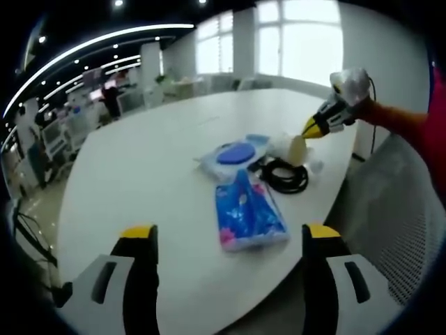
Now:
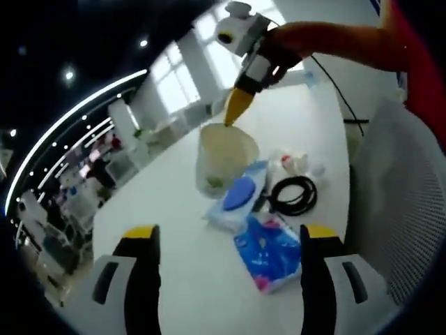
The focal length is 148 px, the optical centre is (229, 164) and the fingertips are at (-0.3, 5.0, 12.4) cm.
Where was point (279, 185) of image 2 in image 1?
[276, 163]
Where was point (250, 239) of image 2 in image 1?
[232, 192]
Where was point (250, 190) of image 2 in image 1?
[248, 154]
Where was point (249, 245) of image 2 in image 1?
[229, 197]
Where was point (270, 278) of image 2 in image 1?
[236, 234]
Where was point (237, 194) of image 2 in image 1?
[235, 153]
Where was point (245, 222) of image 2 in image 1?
[233, 177]
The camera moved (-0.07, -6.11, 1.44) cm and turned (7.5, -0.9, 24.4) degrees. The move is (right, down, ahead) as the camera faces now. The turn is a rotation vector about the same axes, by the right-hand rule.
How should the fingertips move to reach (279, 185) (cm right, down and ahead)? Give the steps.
Same point in image 1: (276, 163)
Lens distortion: too large to triangulate
Depth by eye ≈ 33.8 cm
Right of the camera ≈ 12.0 cm
Down from the camera ≈ 5.2 cm
From the fingertips = (right, down, depth) - fingertips = (12.0, 5.2, 33.8) - (-0.3, 5.0, 12.4) = (12.3, 0.2, 21.4) cm
Between the fingers? no
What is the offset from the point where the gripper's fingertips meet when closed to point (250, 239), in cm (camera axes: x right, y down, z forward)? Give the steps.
Same point in image 1: (232, 192)
Lens distortion: too large to triangulate
Depth by eye ≈ 23.9 cm
Right of the camera ≈ 3.8 cm
Down from the camera ≈ 13.5 cm
From the fingertips = (right, down, depth) - fingertips = (3.8, 13.5, 23.9) - (-0.3, 5.0, 12.4) = (4.1, 8.5, 11.5) cm
Between the fingers? no
